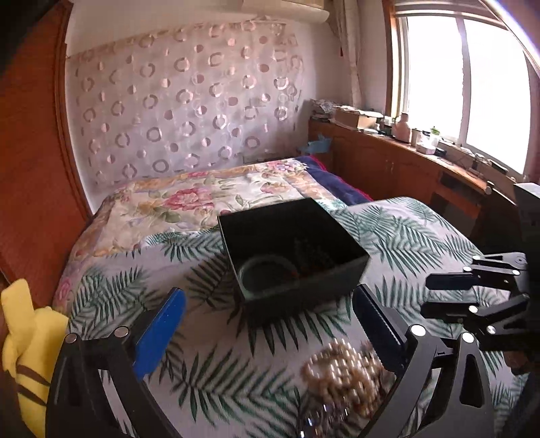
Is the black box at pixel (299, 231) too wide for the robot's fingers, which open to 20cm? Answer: No
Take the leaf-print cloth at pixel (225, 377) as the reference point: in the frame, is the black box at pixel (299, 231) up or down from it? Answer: up
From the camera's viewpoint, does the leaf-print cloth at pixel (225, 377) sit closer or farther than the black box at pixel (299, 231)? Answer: closer
